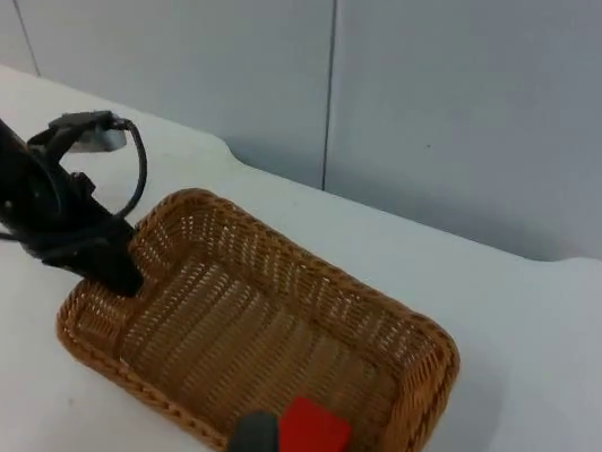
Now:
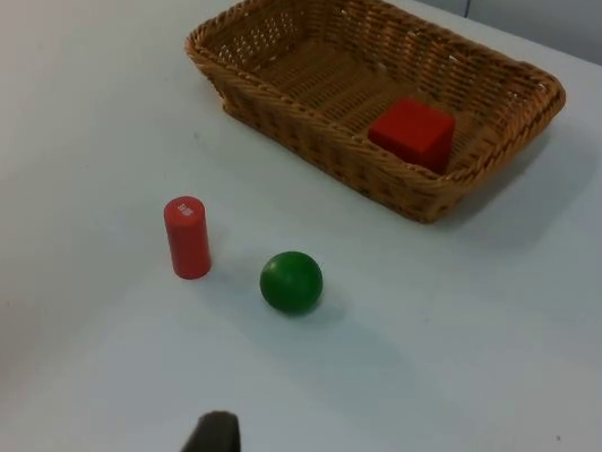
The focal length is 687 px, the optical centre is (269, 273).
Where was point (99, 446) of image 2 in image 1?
out of view
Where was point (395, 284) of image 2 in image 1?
out of view
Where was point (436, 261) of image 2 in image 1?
out of view
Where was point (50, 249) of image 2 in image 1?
out of view
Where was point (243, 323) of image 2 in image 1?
out of view
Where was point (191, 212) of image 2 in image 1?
out of view
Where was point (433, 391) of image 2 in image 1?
out of view
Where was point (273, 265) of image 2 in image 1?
out of view
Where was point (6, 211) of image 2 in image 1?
out of view
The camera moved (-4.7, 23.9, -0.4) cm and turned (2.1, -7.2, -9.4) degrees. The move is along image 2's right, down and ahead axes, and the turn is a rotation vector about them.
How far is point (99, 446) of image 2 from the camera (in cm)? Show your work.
In image 1: out of view, so can't triangulate
Estimated depth ≈ 42.8 cm
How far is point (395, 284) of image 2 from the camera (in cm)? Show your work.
In image 1: out of view, so can't triangulate
Estimated depth ≈ 51.3 cm
